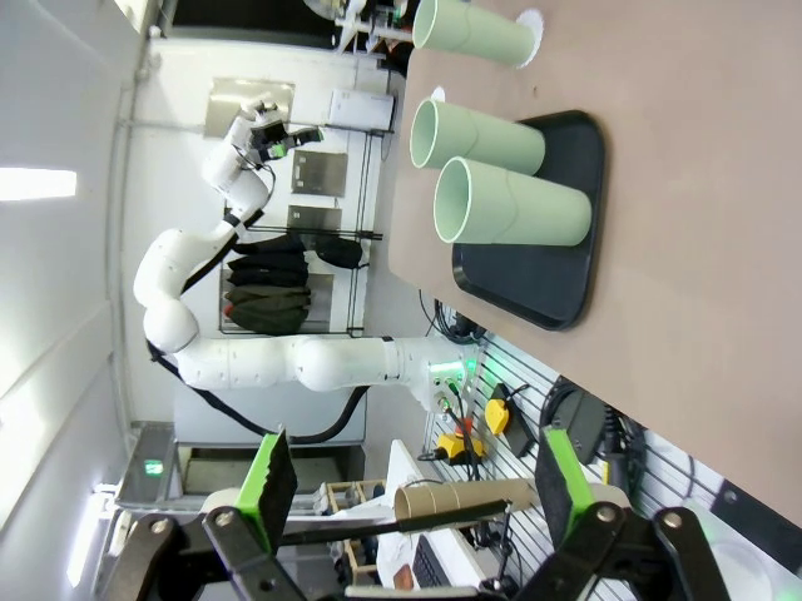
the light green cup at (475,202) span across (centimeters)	7.2
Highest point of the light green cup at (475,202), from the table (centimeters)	16.2
